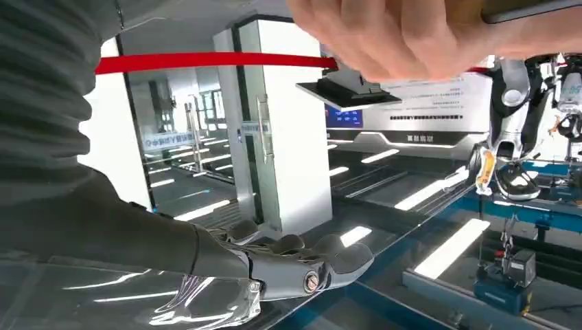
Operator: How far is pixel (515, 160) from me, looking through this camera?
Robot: Estimated at 1.67 m.
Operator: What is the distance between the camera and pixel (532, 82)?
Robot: Estimated at 1.54 m.
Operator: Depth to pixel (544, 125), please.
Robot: 1.61 m or so.
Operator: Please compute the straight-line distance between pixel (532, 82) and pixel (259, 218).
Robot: ~3.37 m
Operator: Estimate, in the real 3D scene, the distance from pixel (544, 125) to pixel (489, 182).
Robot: Close to 0.45 m.
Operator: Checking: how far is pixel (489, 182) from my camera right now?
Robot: 1.89 m, roughly.
